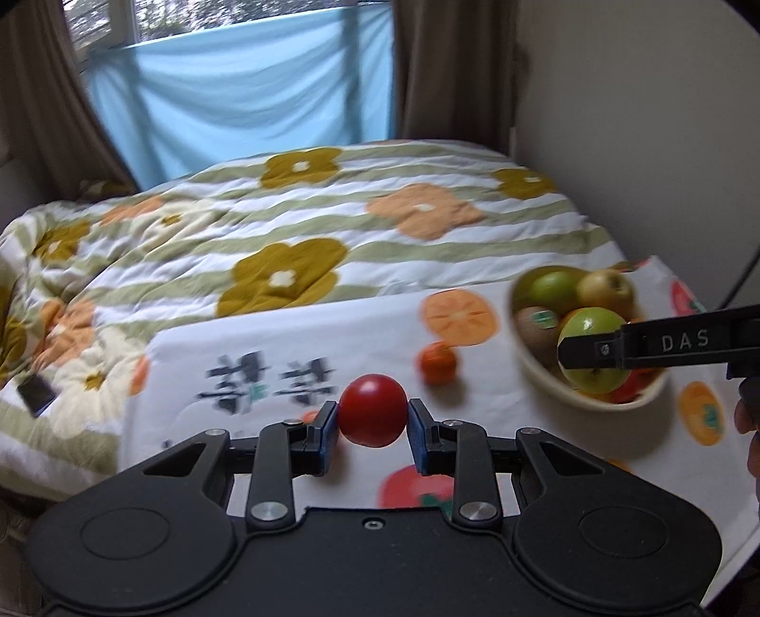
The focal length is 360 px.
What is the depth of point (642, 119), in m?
0.642
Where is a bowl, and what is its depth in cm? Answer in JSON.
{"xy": [546, 385], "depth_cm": 28.0}
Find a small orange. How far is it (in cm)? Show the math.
Location: (437, 363)
Endpoints: (429, 344), (447, 384)
Apparent size = √((447 − 429)² + (384 − 344)²) = 44 px
Physical size ≈ 3.8 cm
Depth = focal length × physical size / apparent size = 360 × 3.8 / 44 = 31.1 cm
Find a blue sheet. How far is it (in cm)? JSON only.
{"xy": [247, 90], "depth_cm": 114.5}
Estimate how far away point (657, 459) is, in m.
0.239
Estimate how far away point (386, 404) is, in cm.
13.3
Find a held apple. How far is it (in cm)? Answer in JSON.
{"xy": [589, 323], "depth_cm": 27.0}
